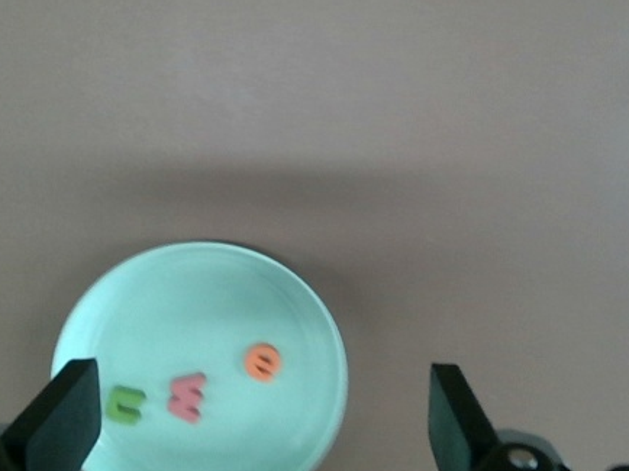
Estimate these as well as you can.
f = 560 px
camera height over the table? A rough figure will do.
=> The camera is at 40 cm.
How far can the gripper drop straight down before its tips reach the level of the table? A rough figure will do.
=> I'd estimate 24 cm.
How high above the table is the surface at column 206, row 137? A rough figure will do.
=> It's 0 cm up.
